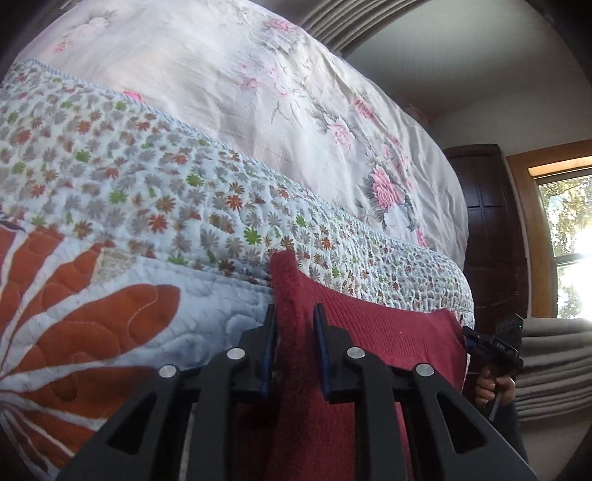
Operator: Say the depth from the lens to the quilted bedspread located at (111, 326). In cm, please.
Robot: around 6.8 centimetres
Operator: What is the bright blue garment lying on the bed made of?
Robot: The garment isn't blue but dark red, and it looks like a soft knit fabric.
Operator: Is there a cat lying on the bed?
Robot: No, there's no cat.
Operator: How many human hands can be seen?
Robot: One hand is visible, at the right side.
